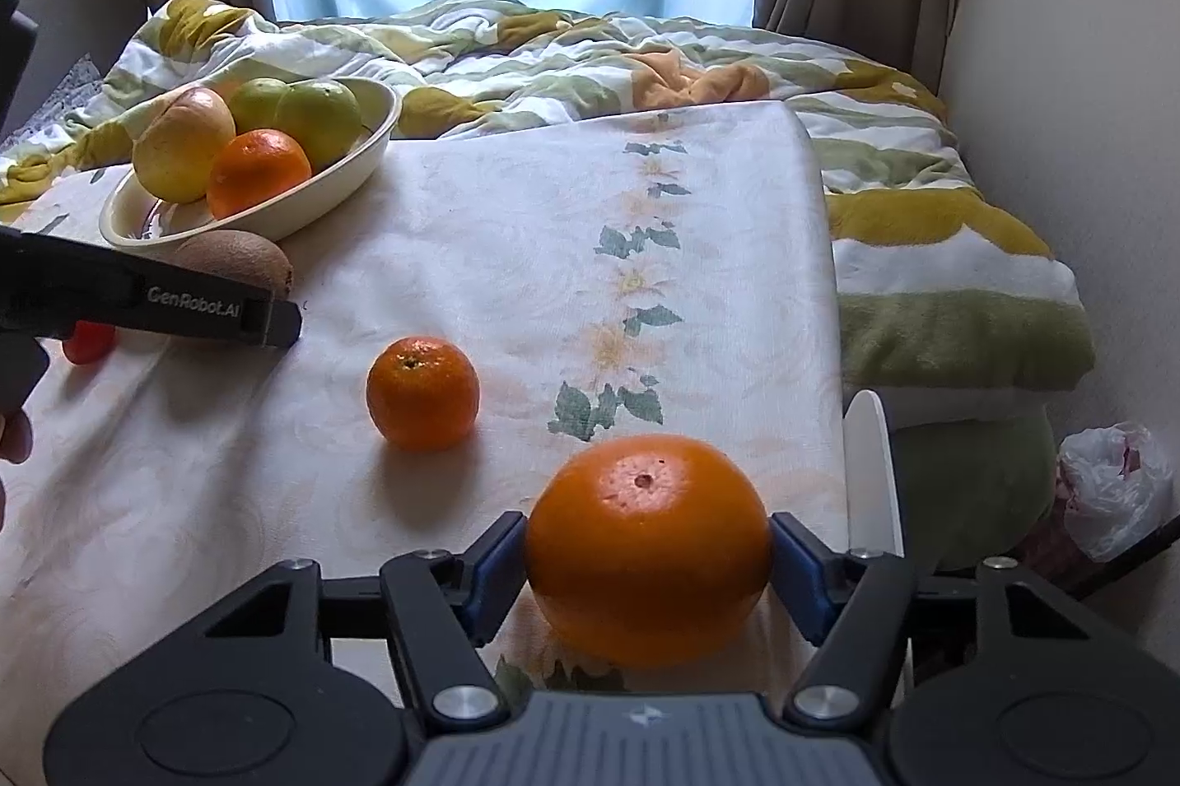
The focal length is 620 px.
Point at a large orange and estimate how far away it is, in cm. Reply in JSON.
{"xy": [645, 540], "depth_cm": 11.0}
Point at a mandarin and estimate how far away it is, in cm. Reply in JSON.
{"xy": [262, 165], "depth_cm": 23.2}
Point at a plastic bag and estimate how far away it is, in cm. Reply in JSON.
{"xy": [1117, 472], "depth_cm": 48.0}
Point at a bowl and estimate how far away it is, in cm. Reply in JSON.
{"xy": [133, 220], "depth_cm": 25.7}
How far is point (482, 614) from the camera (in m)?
0.09
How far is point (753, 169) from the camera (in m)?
0.30
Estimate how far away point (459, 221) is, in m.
0.27
